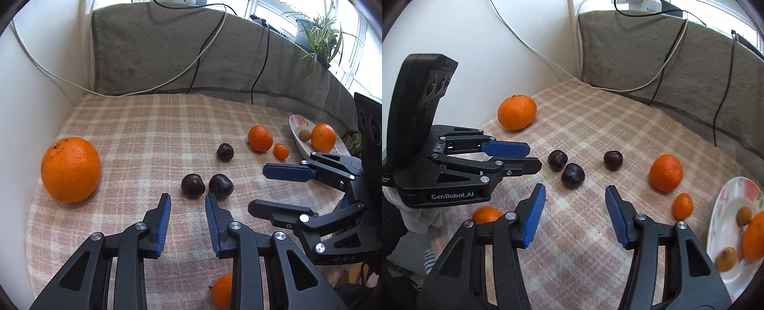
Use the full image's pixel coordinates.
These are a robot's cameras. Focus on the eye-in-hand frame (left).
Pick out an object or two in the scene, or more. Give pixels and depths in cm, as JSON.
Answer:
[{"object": "checked tabletop", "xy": [147, 133], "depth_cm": 20.3}]

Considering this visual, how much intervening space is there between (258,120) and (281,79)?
0.155m

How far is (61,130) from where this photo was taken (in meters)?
0.175

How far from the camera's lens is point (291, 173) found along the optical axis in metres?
0.131

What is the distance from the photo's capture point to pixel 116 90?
27.9 cm

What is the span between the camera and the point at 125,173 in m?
0.158

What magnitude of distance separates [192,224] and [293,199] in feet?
0.486

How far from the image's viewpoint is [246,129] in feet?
0.823

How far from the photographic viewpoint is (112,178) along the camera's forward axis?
150 millimetres

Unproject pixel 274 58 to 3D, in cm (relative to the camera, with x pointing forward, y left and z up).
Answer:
(25.6, -19.8, 22.7)

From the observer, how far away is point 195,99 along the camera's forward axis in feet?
0.929

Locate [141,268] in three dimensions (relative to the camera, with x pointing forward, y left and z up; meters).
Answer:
(0.052, 0.023, -0.052)

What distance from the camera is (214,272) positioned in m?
0.103

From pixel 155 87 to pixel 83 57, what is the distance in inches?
7.10

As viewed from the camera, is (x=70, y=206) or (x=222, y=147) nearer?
(x=70, y=206)

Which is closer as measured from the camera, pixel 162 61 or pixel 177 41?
pixel 177 41

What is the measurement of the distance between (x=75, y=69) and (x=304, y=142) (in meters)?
0.495

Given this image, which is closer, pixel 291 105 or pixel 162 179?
pixel 162 179
